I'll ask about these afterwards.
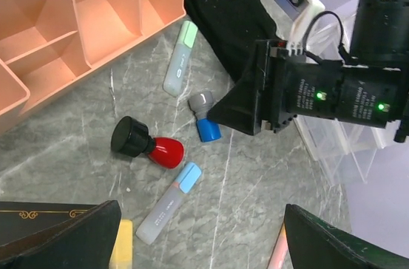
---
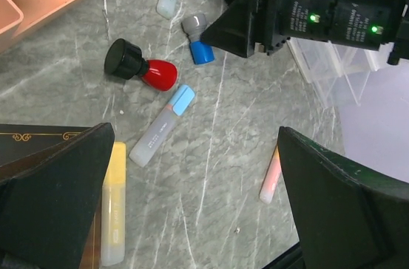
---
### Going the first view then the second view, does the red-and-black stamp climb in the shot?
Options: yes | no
yes

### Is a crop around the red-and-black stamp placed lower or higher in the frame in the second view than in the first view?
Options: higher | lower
higher

